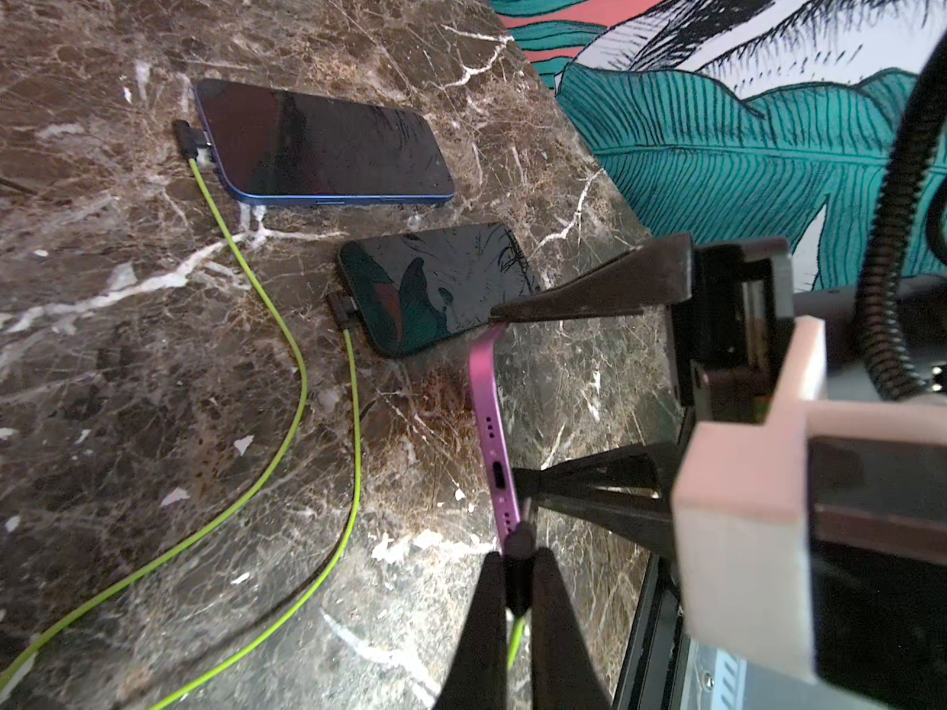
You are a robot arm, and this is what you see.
Query: Between the purple phone located at column 483, row 380 and the black phone located at column 428, row 282, which is further from where the shot was taken?
Options: the black phone | the purple phone
Result: the black phone
Query: What's the grasp width for the black phone located at column 428, row 282?
Options: 4 centimetres | 7 centimetres
Result: 7 centimetres
Query: From this vantage point, how far off is the blue-edged phone located at column 302, row 149?
Options: 15 centimetres | 24 centimetres | 38 centimetres | 61 centimetres
Result: 24 centimetres
